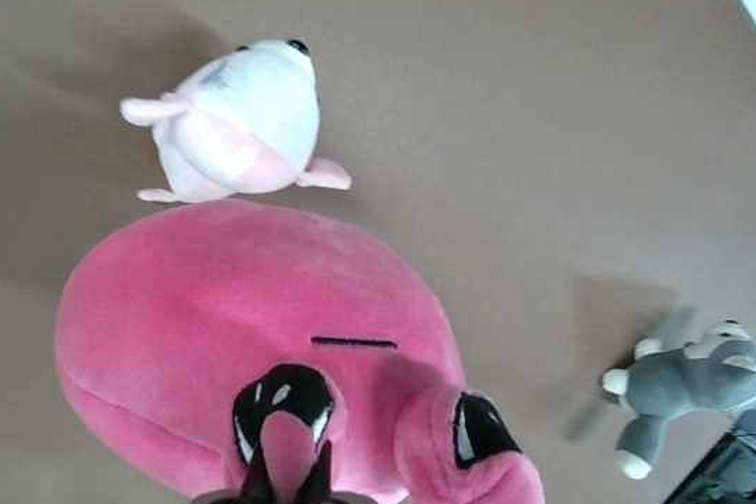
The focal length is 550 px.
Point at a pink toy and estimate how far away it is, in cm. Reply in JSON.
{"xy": [226, 326], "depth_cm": 19.6}
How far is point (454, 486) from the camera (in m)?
0.157
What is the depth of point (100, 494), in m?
0.616
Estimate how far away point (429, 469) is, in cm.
16.5
